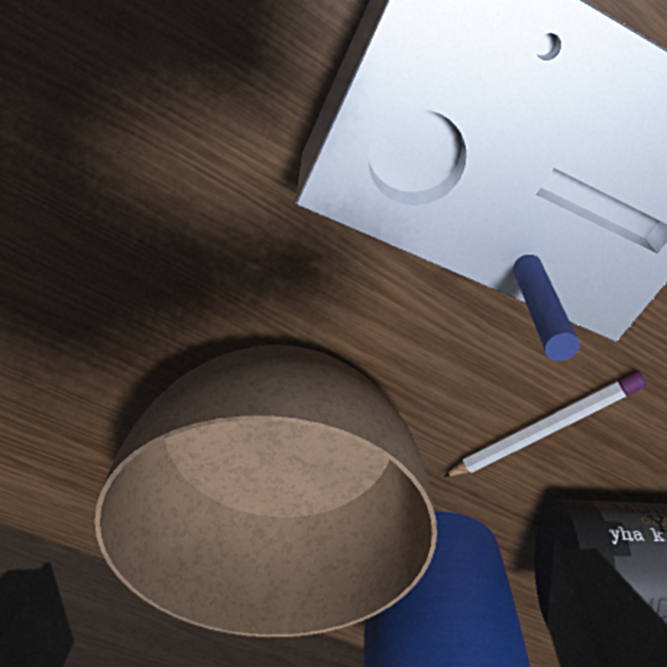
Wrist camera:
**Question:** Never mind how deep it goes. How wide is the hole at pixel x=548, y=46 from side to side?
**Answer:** 0.7 centimeters.

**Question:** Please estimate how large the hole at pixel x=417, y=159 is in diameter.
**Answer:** 2.8 centimeters.

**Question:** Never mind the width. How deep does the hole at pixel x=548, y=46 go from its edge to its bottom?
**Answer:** 0.7 centimeters.

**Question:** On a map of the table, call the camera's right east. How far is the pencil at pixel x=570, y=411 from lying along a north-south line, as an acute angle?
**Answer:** 52°.

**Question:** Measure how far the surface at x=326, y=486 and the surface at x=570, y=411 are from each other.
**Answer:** 11.6 centimeters.

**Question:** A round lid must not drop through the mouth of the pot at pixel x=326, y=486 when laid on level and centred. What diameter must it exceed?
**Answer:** 12.3 centimeters.

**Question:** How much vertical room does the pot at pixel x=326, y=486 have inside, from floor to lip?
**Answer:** 5.4 centimeters.

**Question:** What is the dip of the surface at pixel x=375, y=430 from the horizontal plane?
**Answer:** 88°.

